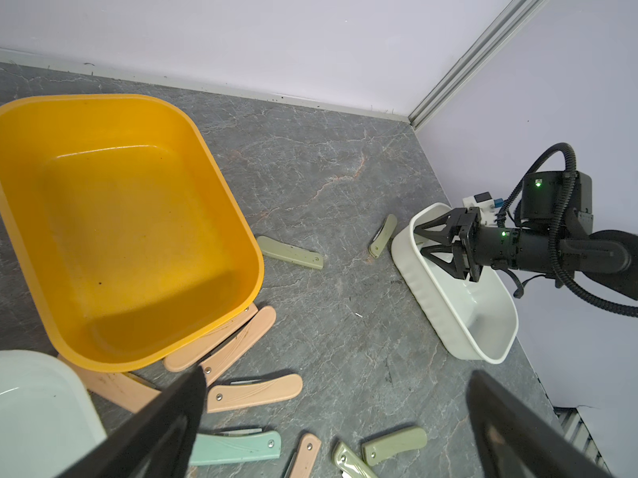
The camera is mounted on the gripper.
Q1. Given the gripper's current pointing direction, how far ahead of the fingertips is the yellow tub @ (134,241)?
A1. 19 centimeters.

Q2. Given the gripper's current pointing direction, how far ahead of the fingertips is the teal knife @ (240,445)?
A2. 8 centimeters.

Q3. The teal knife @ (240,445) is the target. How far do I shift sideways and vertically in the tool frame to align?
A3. To center the teal knife @ (240,445) on the tool axis, the gripper moves 8 centimeters left and 20 centimeters down.

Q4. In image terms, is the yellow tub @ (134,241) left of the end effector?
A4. Yes.

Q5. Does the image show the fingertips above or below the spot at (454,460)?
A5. In the image, the fingertips are above the spot at (454,460).

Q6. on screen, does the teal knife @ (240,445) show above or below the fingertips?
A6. In the photo, the teal knife @ (240,445) is below the fingertips.

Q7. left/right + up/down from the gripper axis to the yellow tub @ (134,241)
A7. Move the gripper 21 centimeters left and 5 centimeters down.

